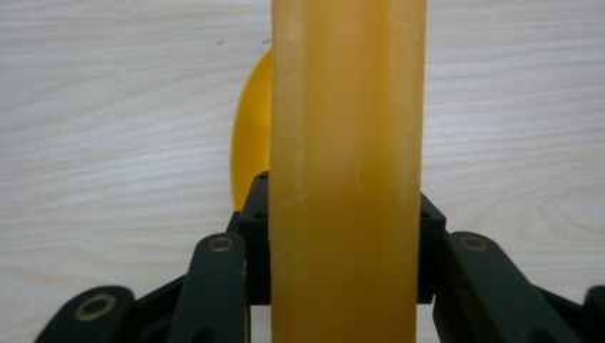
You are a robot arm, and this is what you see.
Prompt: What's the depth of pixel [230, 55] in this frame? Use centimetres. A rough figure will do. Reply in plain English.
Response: Measured from the camera, pixel [230, 55] is 21 cm away.

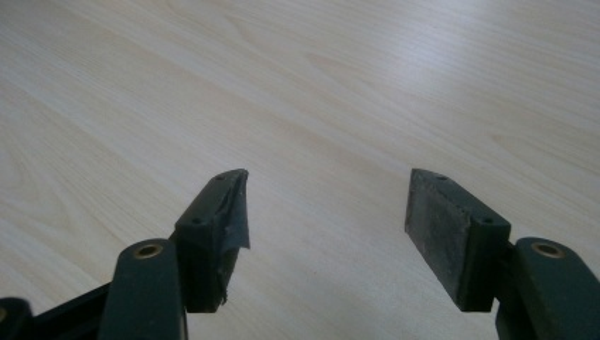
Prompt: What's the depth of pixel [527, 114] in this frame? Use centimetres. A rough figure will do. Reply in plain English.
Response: Measured from the camera, pixel [527, 114] is 21 cm away.

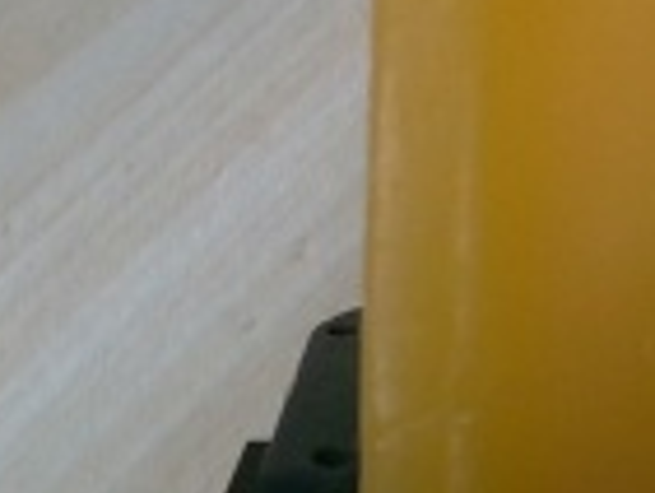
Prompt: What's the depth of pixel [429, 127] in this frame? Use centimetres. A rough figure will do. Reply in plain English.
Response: Measured from the camera, pixel [429, 127] is 7 cm away.

